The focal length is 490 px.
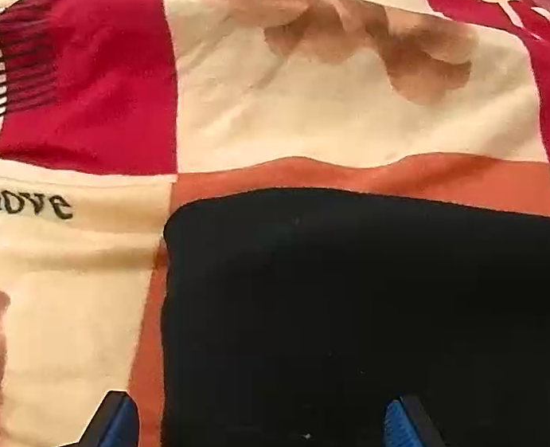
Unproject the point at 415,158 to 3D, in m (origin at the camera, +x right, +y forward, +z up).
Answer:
(0.083, 0.284, 0.040)

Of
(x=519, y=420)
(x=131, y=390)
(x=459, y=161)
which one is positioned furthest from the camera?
(x=459, y=161)

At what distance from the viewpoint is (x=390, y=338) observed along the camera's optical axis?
0.446ft

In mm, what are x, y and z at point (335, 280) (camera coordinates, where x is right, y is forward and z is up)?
(17, 139, -16)

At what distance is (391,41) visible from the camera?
12.06 inches

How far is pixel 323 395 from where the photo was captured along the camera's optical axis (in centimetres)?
12.5

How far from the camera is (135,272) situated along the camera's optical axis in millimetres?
216

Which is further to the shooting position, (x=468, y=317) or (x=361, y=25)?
(x=361, y=25)

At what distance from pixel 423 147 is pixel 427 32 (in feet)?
0.282

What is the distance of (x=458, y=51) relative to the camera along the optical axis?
31.0 cm

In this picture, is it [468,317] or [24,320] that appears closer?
[468,317]

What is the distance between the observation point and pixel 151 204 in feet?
0.762

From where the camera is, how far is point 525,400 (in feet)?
0.426

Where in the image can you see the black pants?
(393, 387)

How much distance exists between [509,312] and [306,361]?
7.1 centimetres

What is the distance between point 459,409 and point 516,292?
1.89 inches

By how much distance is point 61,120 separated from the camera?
0.281 meters

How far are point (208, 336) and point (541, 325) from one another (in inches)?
4.32
